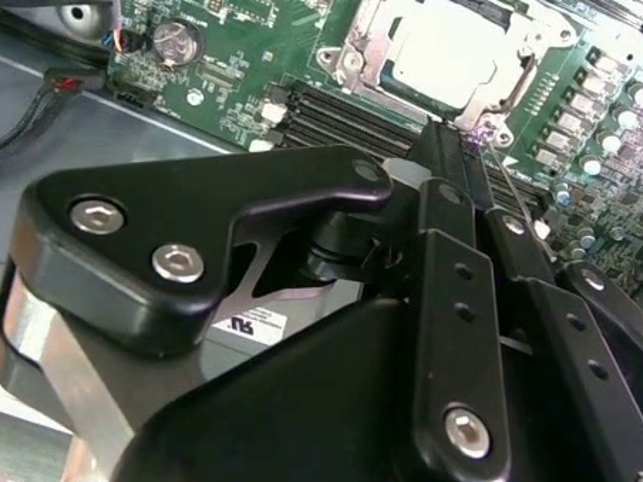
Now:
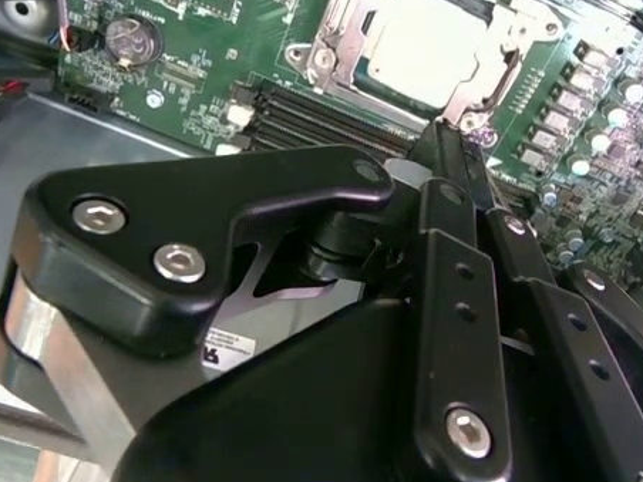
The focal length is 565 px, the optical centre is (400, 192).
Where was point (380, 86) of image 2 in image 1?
[404, 87]
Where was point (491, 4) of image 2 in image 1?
[509, 12]
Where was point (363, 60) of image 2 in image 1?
[389, 63]
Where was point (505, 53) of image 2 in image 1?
[522, 58]
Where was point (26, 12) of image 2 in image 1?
[81, 16]
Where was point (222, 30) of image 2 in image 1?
[259, 34]
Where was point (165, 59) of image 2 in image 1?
[206, 60]
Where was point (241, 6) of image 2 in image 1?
[277, 12]
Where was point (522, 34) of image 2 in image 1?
[538, 40]
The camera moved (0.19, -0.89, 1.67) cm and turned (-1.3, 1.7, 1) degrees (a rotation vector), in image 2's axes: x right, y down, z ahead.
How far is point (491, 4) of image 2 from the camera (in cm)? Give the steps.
Same point in image 1: (509, 12)
Lens distortion: small
Corrected for the turn = (509, 12) rotated by (1.3, -1.7, -1) degrees = (489, -3)
Disparity in y = -3 - 4 = -7 px, too small to triangulate
Estimated depth ~ 22.8 cm
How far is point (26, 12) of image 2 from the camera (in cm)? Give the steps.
Same point in image 1: (81, 16)
Lens distortion: small
Corrected for the turn = (81, 16) rotated by (1.3, -1.7, -1) degrees = (53, 4)
Disparity in x = 53 - 26 = 27 px
Pixels from centre = 53 - 400 = -347 px
Depth = (focal length * move right - pixels from centre * move ahead) / disparity = (565 * 0.19 - (-347) * 1.67) / 27 = (107.35 - (-579.49)) / 27 = 686.84 / 27 = 25.4 cm
